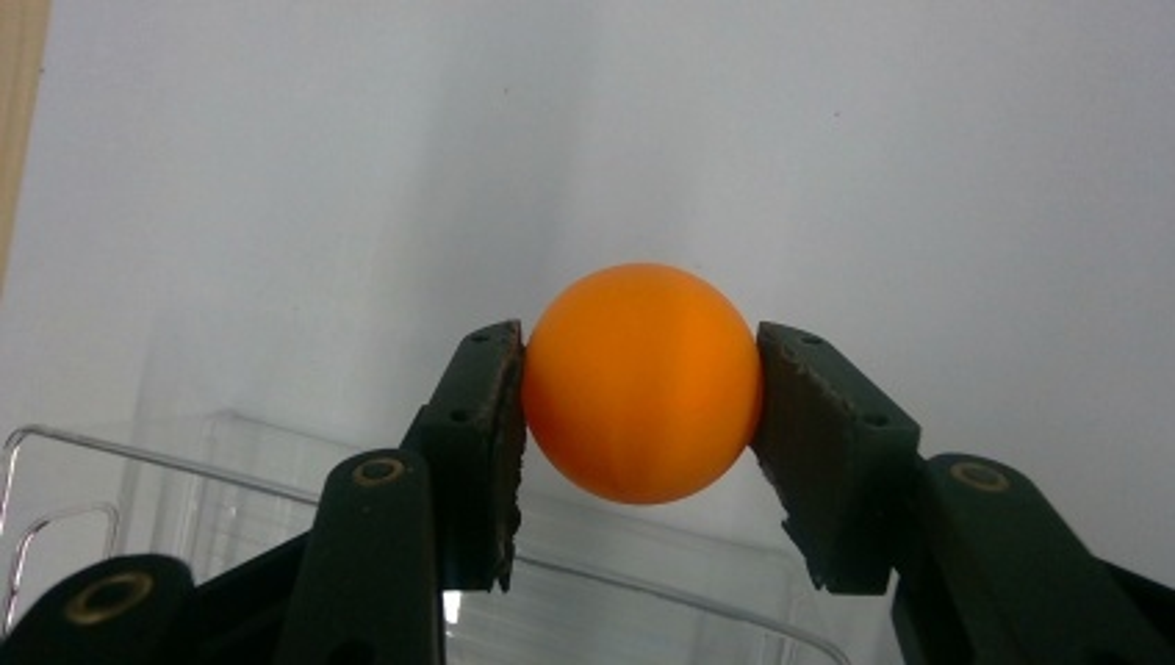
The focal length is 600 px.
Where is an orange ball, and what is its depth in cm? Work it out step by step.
Pixel: (641, 380)
Edge pixels: (522, 383), (760, 383)
Apparent size = 760 - 522 = 238 px
True size: about 3.4 cm
Distance = focal length * true size / apparent size = 600 * 3.4 / 238 = 8.6 cm
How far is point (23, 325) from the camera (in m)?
0.296
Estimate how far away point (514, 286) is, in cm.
24.0
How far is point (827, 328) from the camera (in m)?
0.216
